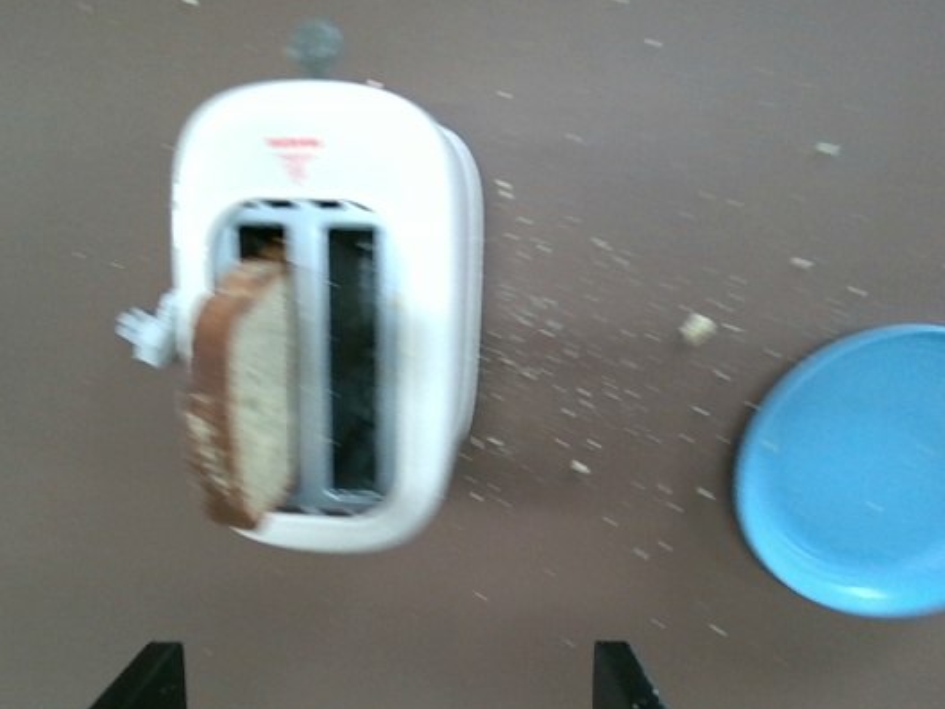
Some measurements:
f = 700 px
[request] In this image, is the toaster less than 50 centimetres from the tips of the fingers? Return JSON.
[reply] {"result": true}
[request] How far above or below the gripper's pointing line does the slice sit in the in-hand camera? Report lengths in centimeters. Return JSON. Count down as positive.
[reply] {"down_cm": -5.2}
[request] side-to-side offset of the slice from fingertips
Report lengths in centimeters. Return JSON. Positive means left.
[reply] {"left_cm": 6.4}
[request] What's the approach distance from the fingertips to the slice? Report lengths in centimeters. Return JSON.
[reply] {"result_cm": 11.2}
